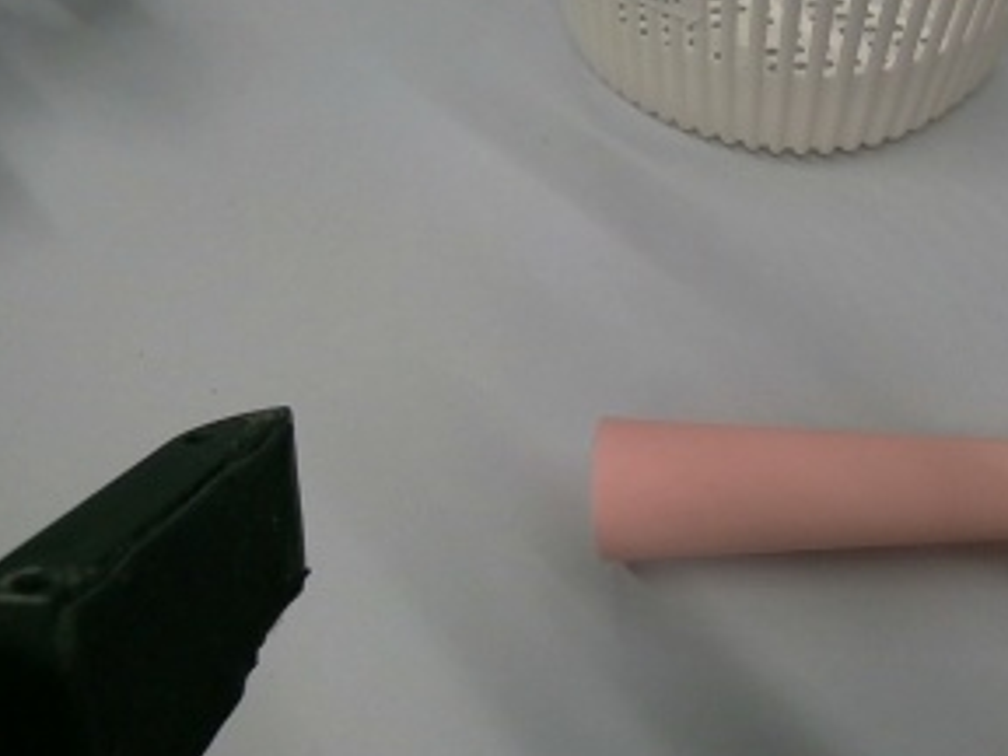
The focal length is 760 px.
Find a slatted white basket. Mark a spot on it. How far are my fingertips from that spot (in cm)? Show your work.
Where the fingertips would meet: pixel (653, 418), depth ≈ 11.2 cm
Slatted white basket: pixel (792, 50), depth ≈ 19.5 cm
Ahead = object depth − fingertip depth = 19.5 − 11.2 = 8.3 cm
Right of the fingertips ≈ 4.2 cm
Down from the fingertips ≈ -9.0 cm
Total distance = √(ahead² + right² + down²) = √(8.3² + 4.2² + (-9.0)²) = 12.9 cm
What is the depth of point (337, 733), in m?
0.158
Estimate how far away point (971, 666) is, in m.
0.151
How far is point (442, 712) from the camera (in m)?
0.158
